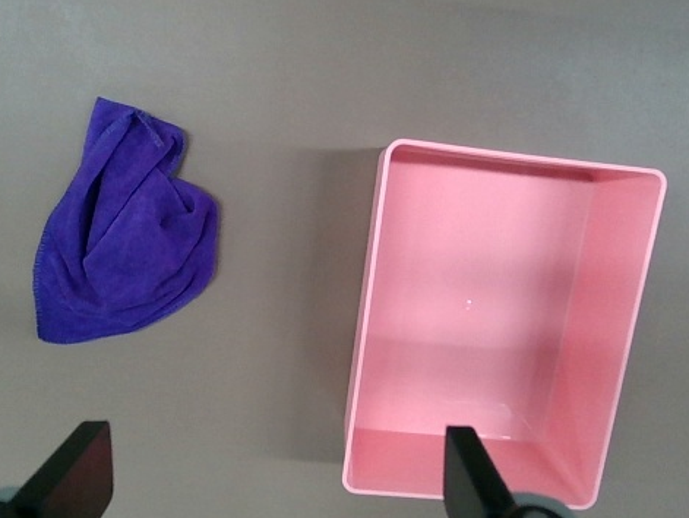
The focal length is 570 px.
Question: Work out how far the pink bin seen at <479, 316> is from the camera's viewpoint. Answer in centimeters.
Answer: Approx. 60.1 cm

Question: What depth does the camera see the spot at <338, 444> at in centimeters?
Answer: Approx. 62.5 cm

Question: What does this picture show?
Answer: A crumpled purple cloth and an empty pink rectangular bin sit on a plain grey surface, with dark gripper fingers at the bottom edge.

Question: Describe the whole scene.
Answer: A plain grey surface is seen from above, with a crumpled purple cloth on the left and an empty pink bin on the right. Two dark gripper fingers reach in from the bottom edge, and one of them overlaps the bin.

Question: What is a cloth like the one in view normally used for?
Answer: Wiping or drying things

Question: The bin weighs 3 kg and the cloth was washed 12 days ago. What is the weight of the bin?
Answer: 3 kg

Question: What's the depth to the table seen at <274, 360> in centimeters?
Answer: Approx. 59.9 cm

